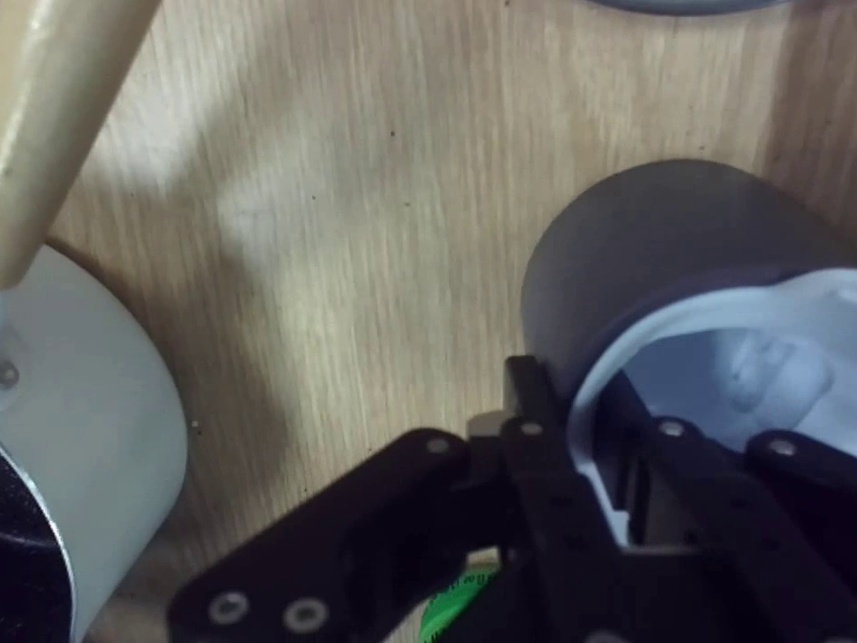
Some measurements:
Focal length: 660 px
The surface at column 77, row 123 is 3.3 in above the work surface.
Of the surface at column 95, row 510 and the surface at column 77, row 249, the surface at column 95, row 510 is higher.
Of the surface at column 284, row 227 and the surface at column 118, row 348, the surface at column 284, row 227 is lower.
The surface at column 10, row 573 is 1.1 in above the work surface.
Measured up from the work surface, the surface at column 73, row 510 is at 3.0 in.
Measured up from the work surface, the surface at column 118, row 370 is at 1.3 in.
